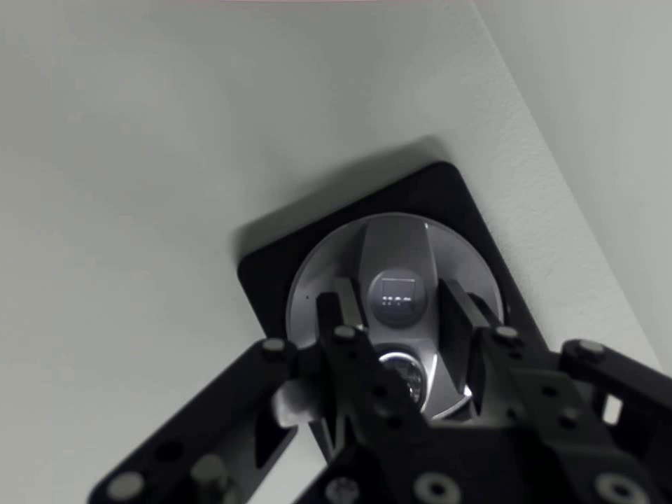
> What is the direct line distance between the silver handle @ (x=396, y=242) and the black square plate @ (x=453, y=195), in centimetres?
3.0 centimetres
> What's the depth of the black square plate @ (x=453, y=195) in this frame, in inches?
7.2 inches
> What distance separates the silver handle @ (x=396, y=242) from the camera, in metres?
0.173 metres
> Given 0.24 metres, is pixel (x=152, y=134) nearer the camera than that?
yes
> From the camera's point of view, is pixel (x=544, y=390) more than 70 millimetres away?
yes
